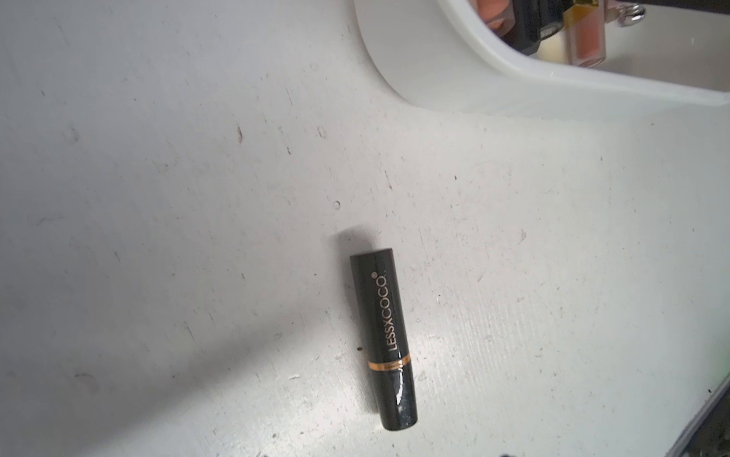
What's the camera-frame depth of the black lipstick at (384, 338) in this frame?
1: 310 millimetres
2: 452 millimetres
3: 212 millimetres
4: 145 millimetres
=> 4
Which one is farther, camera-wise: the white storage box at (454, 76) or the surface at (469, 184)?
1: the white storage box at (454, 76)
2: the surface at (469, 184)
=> 2
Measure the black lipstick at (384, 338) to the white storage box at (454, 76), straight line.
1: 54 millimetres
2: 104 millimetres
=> 2
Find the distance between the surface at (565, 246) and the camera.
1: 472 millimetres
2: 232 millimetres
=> 2
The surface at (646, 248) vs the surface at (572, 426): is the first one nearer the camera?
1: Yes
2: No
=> 2
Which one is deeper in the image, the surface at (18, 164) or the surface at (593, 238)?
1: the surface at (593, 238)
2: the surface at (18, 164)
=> 1
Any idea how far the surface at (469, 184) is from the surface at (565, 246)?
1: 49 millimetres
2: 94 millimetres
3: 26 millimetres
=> 2
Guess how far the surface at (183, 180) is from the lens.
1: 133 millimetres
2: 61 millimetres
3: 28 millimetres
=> 1
